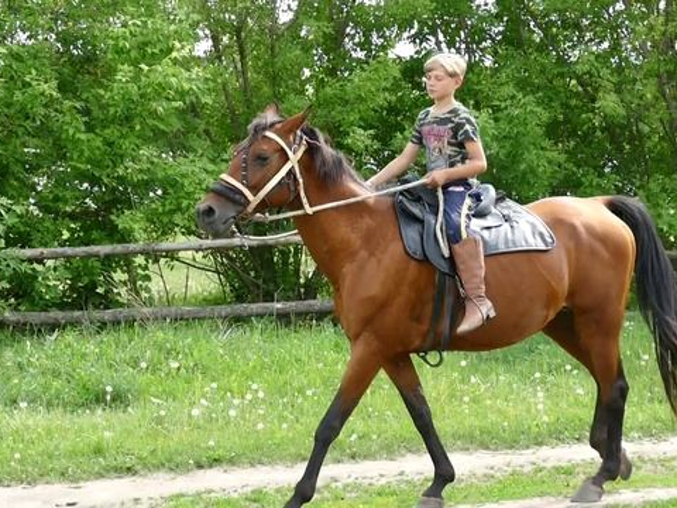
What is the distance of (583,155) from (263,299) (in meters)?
4.43

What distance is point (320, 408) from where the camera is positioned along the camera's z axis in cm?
913

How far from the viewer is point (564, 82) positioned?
45.4ft

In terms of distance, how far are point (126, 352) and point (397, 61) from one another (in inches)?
215

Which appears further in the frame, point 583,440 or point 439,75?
point 583,440

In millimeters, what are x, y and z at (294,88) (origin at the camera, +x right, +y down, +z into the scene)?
(-528, -1970, 13313)

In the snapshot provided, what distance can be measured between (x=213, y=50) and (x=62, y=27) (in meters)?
1.90

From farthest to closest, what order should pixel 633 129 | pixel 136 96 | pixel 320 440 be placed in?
pixel 633 129 > pixel 136 96 > pixel 320 440

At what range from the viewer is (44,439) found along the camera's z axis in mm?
8104

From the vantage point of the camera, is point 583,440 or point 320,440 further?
point 583,440

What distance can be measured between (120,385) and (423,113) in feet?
13.6

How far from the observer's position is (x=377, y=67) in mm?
12768

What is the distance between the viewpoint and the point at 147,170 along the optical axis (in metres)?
11.8

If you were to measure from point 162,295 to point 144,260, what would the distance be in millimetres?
760

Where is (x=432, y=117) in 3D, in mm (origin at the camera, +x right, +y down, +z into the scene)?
(545, -791, 6518)

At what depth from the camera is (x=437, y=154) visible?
6492 millimetres

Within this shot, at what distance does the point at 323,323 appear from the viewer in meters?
11.9

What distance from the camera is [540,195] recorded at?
41.7ft

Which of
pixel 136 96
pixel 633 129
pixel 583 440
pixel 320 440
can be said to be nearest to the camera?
pixel 320 440

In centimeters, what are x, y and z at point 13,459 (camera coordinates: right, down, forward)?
(-224, 141, 768)

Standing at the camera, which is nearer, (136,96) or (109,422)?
(109,422)

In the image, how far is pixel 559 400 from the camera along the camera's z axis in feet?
31.1

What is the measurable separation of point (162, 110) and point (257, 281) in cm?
264
